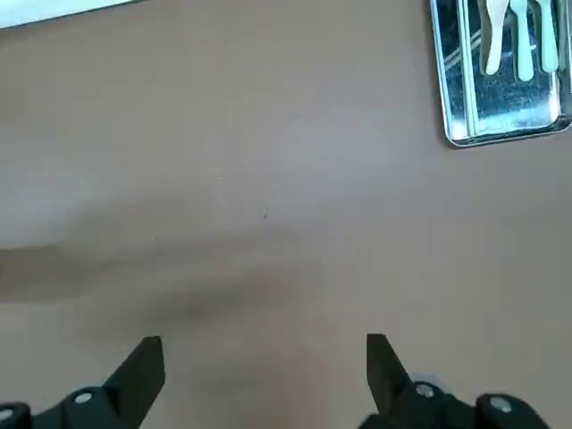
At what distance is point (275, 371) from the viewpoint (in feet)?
1.96

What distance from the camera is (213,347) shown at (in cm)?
59.7

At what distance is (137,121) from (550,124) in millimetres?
675

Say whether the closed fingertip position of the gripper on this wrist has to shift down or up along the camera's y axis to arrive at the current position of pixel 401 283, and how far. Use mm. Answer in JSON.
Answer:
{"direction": "down", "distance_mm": 59}

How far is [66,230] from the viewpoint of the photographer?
1.937ft

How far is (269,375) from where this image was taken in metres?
0.60

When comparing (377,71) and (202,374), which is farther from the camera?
(202,374)

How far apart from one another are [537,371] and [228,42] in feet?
2.48

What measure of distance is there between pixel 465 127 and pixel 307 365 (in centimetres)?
47.7

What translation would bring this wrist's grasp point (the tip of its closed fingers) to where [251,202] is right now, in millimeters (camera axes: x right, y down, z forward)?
(-51, -77, 422)

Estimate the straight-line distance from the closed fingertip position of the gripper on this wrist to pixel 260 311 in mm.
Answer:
450

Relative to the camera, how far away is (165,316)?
59.6 centimetres

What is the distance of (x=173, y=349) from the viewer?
23.61 inches

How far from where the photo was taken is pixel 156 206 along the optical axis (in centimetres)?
58.3

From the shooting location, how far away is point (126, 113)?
57.3cm

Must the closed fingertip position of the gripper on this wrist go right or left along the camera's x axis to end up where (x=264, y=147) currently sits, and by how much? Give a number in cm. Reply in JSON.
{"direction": "left", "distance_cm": 2.9}

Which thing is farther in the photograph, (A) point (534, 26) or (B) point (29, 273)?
(B) point (29, 273)

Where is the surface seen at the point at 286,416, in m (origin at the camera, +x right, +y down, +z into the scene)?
(-0.001, 0.352, 0.602)

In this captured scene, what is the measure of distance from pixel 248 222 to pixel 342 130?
218 mm

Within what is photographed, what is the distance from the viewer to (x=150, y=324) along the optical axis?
1.961ft

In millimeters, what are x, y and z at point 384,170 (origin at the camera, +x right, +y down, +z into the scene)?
(160, -75, 568)

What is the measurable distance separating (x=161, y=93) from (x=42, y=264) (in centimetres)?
36.1

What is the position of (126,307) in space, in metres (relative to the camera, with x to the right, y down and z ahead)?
(-0.279, 0.158, 0.597)

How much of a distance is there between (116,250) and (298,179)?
333 mm

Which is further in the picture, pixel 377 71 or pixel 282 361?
pixel 282 361
